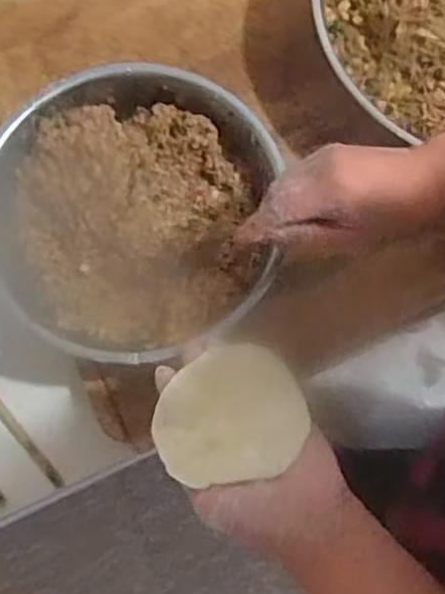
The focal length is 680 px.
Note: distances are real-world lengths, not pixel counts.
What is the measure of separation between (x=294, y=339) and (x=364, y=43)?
25.8 cm

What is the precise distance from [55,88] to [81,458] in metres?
0.301

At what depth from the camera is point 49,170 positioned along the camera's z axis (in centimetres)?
54.5

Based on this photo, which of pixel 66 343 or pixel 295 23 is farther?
pixel 295 23

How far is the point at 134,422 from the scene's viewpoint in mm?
565

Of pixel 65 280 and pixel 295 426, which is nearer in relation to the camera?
pixel 295 426

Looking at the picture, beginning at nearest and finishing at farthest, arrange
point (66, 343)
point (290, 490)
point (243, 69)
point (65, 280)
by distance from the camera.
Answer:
point (290, 490)
point (66, 343)
point (65, 280)
point (243, 69)

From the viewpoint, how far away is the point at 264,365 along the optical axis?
0.475 meters

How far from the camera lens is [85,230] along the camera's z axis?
21.42 inches

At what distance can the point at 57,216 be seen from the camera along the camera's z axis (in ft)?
1.815

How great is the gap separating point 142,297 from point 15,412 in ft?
0.491

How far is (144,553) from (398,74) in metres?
1.028

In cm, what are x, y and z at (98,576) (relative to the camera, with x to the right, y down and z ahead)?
(-22.8, 51.4, 128.2)

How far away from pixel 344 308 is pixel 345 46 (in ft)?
0.731

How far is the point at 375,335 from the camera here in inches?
23.58

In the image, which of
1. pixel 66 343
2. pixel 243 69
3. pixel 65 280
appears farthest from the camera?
pixel 243 69

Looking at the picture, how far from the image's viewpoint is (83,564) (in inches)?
50.34

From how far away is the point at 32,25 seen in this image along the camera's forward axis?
65.4cm

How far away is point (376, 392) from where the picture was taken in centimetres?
140.0

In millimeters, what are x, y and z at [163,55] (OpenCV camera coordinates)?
(-57, -230, 638)

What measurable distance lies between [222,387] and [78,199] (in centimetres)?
19.2

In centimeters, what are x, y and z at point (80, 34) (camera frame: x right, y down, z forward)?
(-13.6, -25.2, 64.5)

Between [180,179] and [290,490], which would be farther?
[180,179]
